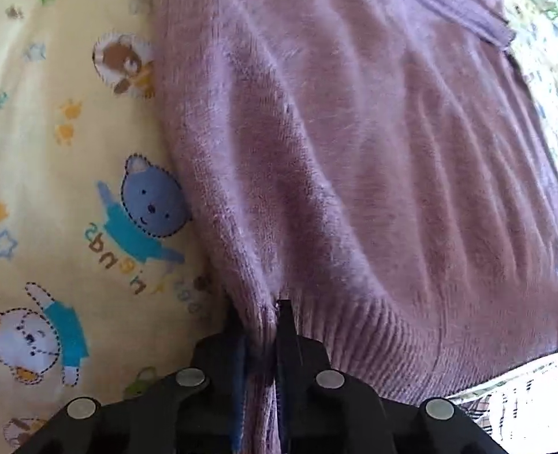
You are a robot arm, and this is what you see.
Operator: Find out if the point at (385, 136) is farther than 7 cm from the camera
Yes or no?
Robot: yes
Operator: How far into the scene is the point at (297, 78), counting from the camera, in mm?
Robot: 154 mm
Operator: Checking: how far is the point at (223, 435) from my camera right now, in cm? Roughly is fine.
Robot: 6 cm
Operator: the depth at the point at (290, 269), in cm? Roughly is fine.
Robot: 12 cm
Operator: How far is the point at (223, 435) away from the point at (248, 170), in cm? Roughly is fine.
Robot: 8 cm
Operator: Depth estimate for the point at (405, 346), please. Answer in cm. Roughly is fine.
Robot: 14 cm
